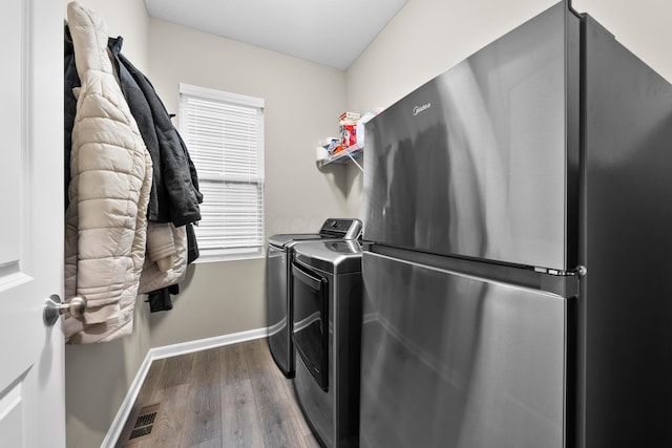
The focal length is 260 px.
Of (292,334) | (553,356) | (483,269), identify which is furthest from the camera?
(292,334)

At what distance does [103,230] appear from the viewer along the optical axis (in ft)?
2.68

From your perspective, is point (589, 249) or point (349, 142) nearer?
point (589, 249)

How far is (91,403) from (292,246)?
1.22m

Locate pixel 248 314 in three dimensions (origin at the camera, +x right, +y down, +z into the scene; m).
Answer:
(-0.83, 0.86, 2.51)

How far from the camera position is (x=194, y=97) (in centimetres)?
230

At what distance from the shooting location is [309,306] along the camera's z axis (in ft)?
4.84

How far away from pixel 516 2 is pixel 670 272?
4.43 feet

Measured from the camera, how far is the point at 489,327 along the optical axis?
60cm

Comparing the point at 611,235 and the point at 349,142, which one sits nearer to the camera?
the point at 611,235

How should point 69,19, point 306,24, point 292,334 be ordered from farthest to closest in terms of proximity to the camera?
point 306,24, point 292,334, point 69,19

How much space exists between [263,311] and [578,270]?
250 centimetres

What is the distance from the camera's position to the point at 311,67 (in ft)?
8.97

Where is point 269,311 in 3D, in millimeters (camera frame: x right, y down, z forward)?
(-599, 783, 2379)

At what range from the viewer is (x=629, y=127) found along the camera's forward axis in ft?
1.99

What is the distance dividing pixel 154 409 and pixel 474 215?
210 centimetres

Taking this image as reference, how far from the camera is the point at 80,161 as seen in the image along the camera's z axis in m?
0.82

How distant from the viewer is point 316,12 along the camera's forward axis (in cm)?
204

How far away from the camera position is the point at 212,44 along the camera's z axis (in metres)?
2.33

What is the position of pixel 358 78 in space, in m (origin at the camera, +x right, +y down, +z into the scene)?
(0.23, -1.46, 2.65)

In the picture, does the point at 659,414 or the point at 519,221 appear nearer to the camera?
the point at 519,221

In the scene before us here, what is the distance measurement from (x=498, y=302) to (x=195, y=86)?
2.68 metres

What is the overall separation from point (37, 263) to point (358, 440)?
136 centimetres
